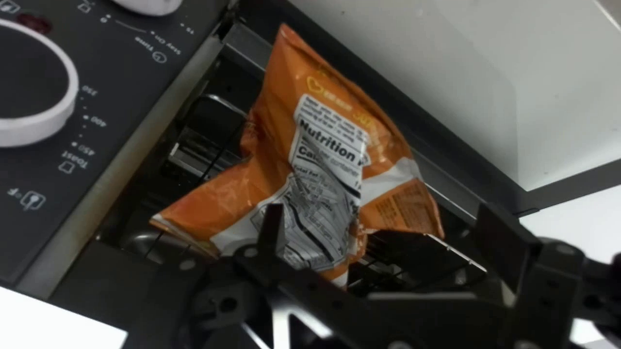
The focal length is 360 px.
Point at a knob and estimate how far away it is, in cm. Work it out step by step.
Position in the image: (37, 68)
Edges: (39, 33), (39, 140)
Size in pixels = 140 - 33 = 107 px
True size ≈ 3.7 cm
Depth = focal length * true size / size in pixels = 360 * 3.7 / 107 = 12.4 cm
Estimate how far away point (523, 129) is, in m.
0.236
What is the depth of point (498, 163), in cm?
26.4
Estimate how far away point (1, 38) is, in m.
0.114
